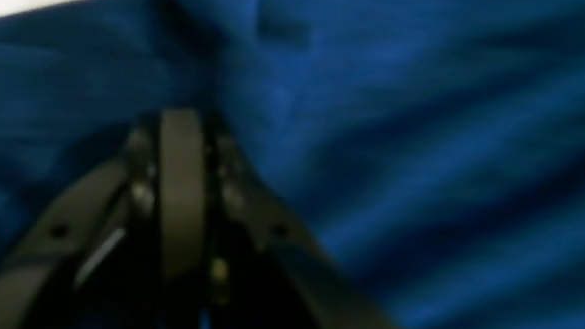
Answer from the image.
Along the camera's viewing axis, the point at column 361, row 158 is 13.6 centimeters out.
From the lens, the point at column 184, row 19 is about 12.4 centimeters away.
Looking through the camera, the point at column 179, row 32 is about 12.4 centimeters away.
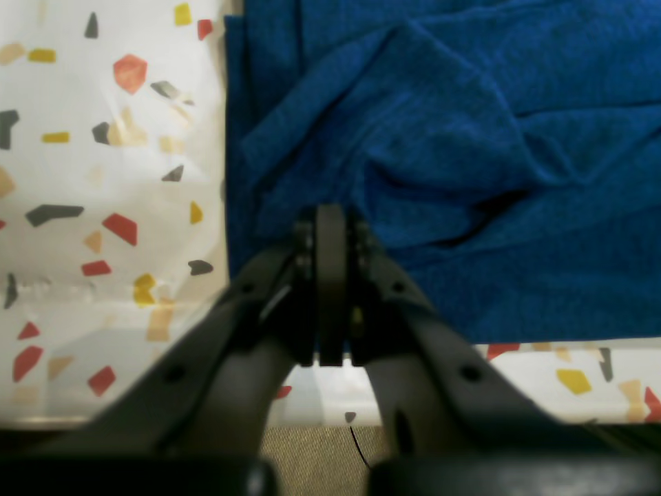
Along the camera's viewing axis, the point at column 234, row 200 is 14.9 centimeters out.
From the lens, the point at column 71, row 184 is about 14.3 centimeters away.
Looking through the camera, the point at column 89, row 227 is about 14.4 centimeters away.
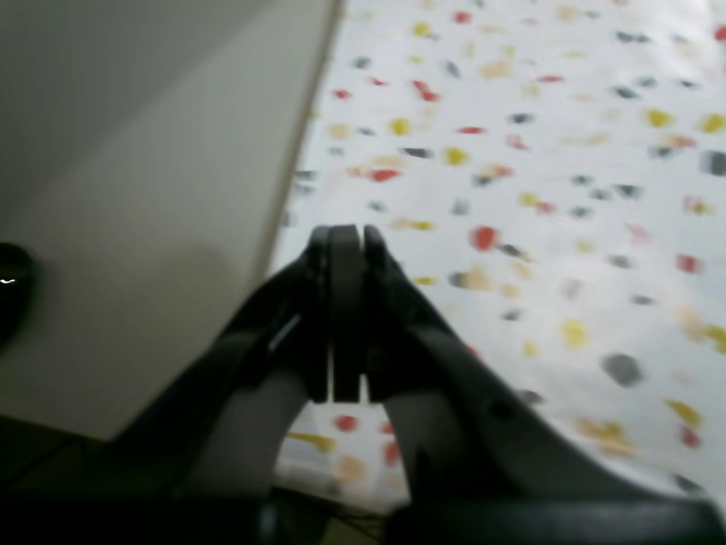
Along the camera's viewing axis, the point at column 476, row 80 is 24.8 centimeters out.
From the lens, the point at column 628, row 409 is about 18.2 centimeters away.
Looking through the camera, the point at column 172, row 272 is about 24.1 centimeters away.
